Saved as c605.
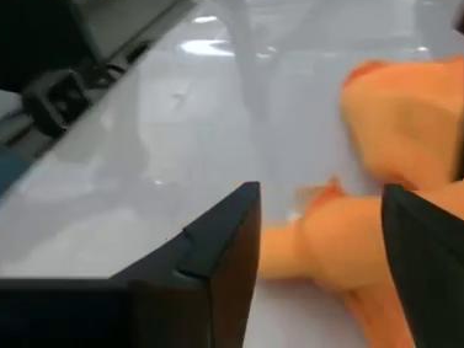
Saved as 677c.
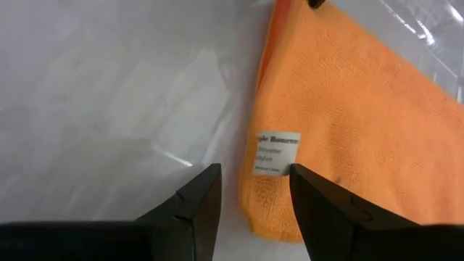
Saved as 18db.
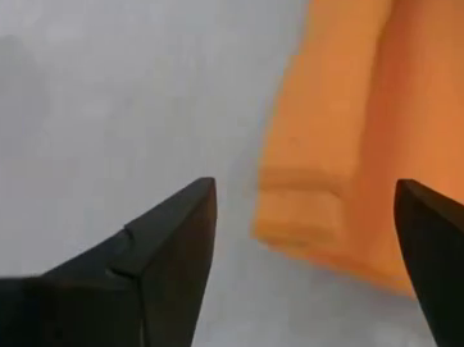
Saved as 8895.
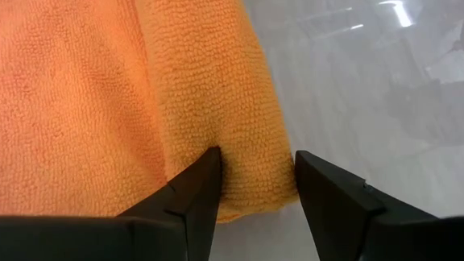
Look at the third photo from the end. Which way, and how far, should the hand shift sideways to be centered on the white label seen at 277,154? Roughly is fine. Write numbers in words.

One centimetre right.

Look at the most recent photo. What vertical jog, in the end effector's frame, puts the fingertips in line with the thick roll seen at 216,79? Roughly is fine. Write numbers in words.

Four centimetres up.

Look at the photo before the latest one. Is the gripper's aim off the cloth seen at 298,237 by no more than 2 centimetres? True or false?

False.

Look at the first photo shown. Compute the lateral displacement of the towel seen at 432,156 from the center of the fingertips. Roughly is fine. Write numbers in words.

Seven centimetres right.

